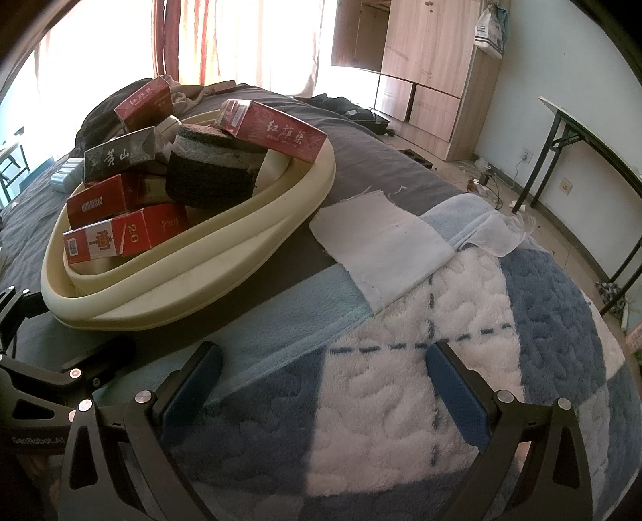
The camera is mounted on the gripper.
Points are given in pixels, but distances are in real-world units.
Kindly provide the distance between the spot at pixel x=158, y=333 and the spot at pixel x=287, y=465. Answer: 0.092 m.
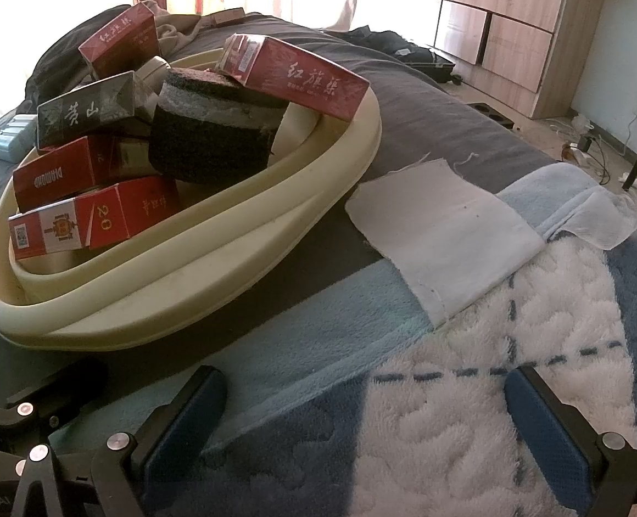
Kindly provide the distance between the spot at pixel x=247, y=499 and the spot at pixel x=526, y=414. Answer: 0.087 m.
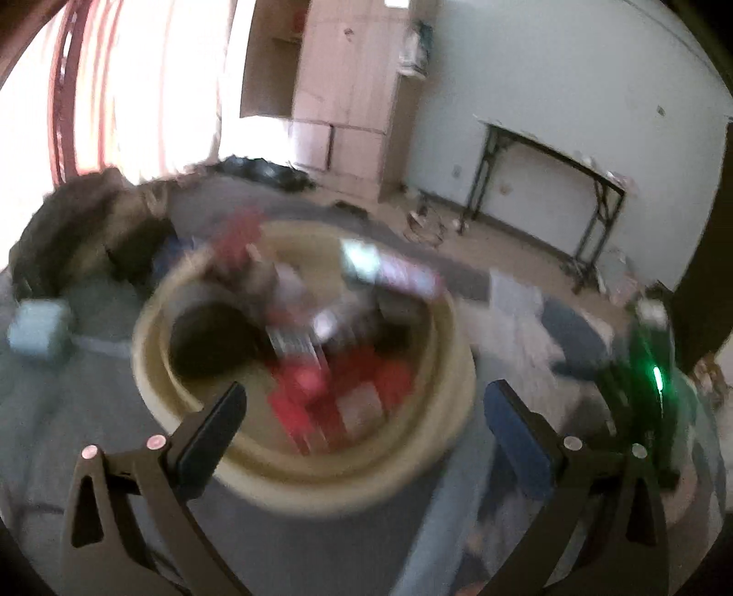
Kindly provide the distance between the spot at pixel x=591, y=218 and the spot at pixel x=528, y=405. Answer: 1.992 m.
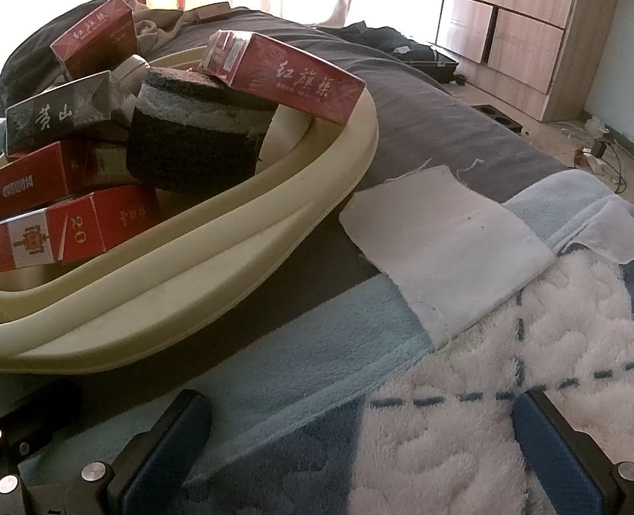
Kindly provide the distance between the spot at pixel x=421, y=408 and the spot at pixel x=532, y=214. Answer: 0.107 m.
